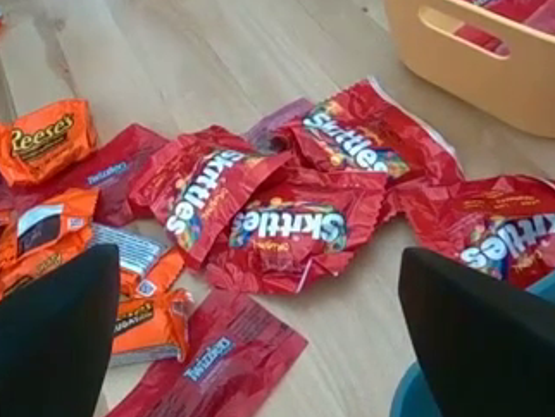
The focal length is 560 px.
Question: If the candy @ <305, 223> stays put and the red packet @ <195, 398> is nudged so they separate, which way is the red packet @ <195, 398> nudged, left or right, as the camera sees it?
a) left
b) right
Answer: a)

Question: To carry the red packet @ <195, 398> over to the candy @ <305, 223>, should the arm head toward the right side of the frame?
a) yes
b) no
Answer: a)

Question: If the gripper ignored the item closer to the image's top edge, which of the candy @ <305, 223> or the red packet @ <195, 398> would it pick?
a) the red packet
b) the candy
Answer: a)

